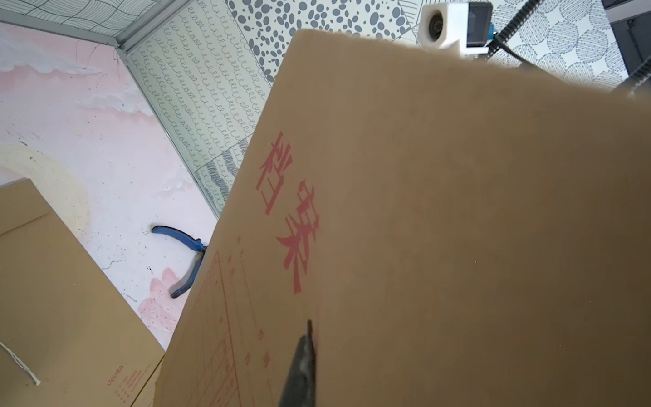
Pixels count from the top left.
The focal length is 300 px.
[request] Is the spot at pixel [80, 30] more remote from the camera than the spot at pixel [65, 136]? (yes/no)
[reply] yes
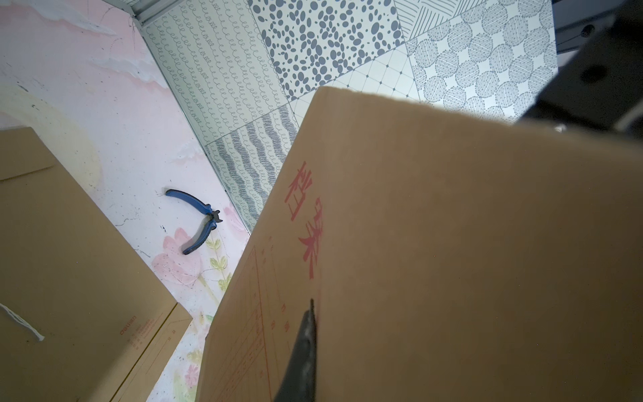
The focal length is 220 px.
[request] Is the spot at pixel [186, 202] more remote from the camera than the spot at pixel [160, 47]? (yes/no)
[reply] no
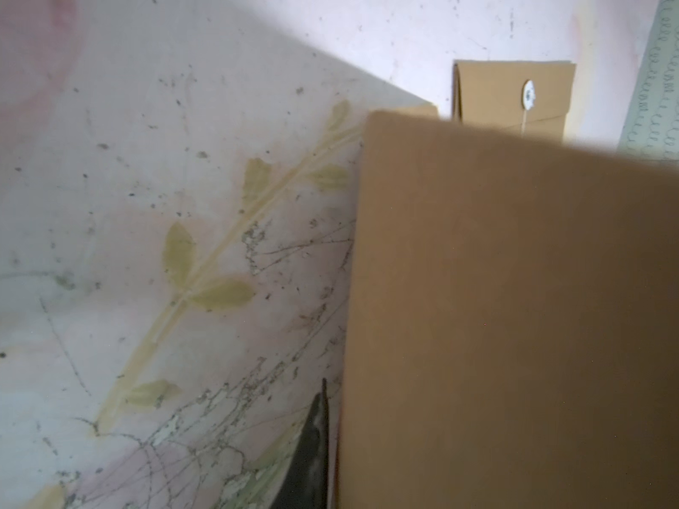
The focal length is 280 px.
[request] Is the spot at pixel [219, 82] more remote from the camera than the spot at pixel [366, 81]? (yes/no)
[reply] no
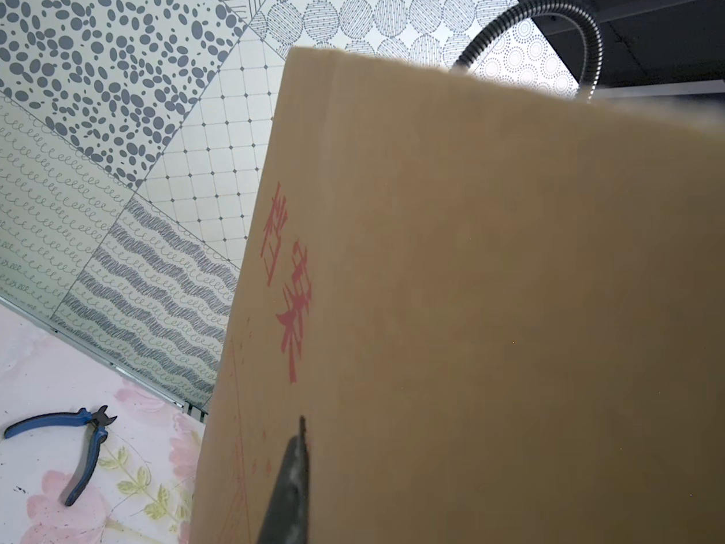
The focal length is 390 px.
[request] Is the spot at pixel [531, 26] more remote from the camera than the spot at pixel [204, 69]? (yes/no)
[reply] yes
